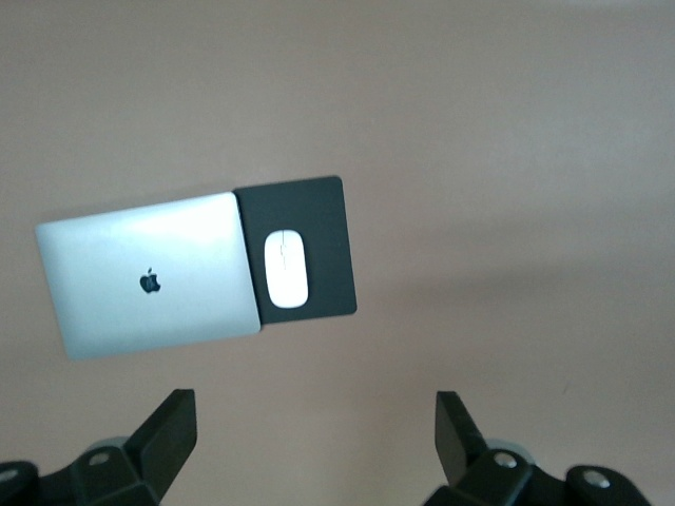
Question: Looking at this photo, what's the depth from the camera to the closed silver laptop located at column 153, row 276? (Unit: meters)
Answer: 0.600 meters

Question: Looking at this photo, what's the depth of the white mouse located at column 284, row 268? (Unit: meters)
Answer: 0.590 meters

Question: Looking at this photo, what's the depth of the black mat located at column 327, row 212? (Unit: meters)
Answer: 0.598 meters

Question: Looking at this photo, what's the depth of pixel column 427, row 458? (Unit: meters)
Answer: 0.643 meters

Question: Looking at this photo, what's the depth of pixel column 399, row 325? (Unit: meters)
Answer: 0.618 meters

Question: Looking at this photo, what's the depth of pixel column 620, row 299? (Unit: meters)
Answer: 0.612 meters

